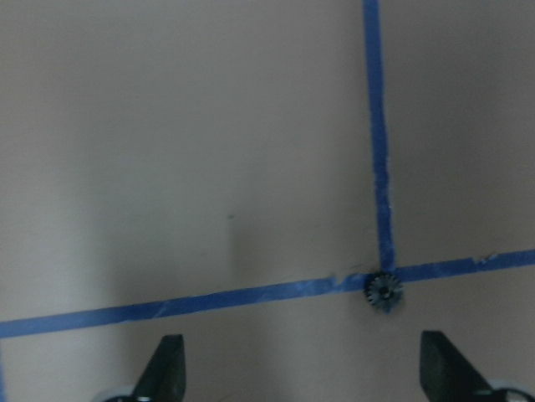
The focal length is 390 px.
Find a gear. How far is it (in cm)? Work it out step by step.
Pixel: (383, 289)
Edges: (366, 282), (401, 299)
Span in the image = sqrt((401 - 366)**2 + (299 - 282)**2) = 39 px
True span ~ 2.5 cm
Depth = focal length * true span / span in the image = 390 * 2.5 / 39 = 25.0 cm
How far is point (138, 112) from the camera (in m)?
0.224
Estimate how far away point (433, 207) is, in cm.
24.1
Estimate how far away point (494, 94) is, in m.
0.235
